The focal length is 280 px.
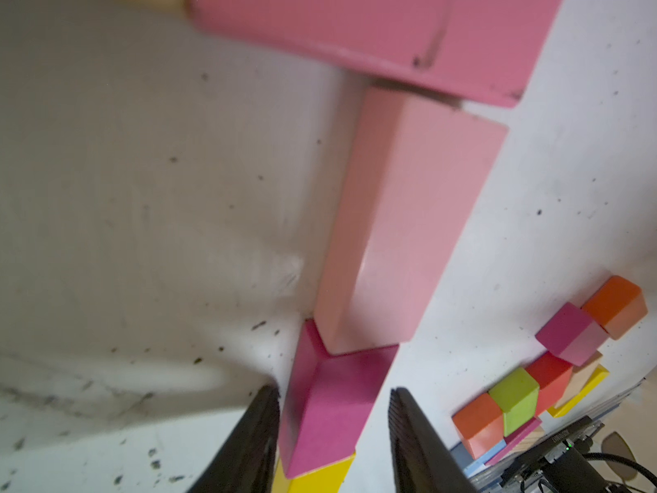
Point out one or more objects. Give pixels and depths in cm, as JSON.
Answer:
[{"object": "light pink block", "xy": [404, 222], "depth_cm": 6.0}]

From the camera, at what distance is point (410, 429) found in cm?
7.3

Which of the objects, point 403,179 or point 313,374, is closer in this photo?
point 403,179

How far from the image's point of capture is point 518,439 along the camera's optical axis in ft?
0.788

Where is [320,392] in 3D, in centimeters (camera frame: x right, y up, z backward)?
(-0.2, -4.1, -8.3)

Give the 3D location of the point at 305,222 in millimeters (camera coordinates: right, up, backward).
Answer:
(-6, 6, -69)

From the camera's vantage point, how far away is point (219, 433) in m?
0.098

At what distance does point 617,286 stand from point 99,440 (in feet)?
0.860

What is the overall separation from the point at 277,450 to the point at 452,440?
0.167 meters

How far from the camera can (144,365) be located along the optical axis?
0.237ft

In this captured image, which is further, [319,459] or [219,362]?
[319,459]

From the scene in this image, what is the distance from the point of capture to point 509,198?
9.0 cm

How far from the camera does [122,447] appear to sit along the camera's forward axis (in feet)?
0.275

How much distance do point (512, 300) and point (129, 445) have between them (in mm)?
160

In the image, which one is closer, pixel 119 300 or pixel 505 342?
pixel 119 300

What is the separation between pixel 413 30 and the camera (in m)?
0.041

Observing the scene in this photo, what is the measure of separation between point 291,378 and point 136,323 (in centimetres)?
5.0

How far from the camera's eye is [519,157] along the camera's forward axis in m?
0.082
